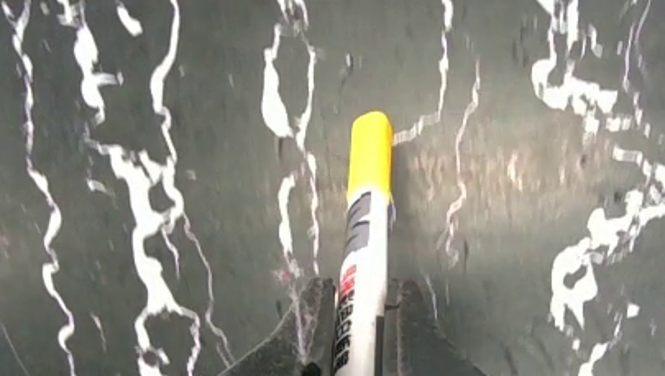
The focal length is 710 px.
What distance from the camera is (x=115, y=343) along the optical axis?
266 millimetres

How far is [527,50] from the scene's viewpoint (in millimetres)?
253

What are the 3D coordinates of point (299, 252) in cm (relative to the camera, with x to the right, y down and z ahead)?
(-1.1, 2.3, 25.9)

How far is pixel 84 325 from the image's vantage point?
269 mm

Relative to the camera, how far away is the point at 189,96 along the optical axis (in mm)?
270

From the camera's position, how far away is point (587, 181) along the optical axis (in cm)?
24.6

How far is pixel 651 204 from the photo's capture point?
0.793ft

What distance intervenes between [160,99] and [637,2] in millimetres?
178

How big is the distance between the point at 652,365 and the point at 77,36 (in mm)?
242

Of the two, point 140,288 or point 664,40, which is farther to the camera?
point 140,288

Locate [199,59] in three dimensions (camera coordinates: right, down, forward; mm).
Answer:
(-48, -47, 271)

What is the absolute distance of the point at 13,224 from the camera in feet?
0.906

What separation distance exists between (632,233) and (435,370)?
0.580ft

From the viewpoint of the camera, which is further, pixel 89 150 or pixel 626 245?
pixel 89 150

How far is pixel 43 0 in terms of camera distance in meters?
0.282

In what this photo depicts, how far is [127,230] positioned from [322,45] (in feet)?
0.324

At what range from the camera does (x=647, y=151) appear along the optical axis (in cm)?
24.3

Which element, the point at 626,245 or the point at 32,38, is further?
the point at 32,38

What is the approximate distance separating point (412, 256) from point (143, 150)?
10.7 cm

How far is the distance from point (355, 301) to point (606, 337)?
0.138m

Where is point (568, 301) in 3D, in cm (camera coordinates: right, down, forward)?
(8.4, 4.0, 24.3)
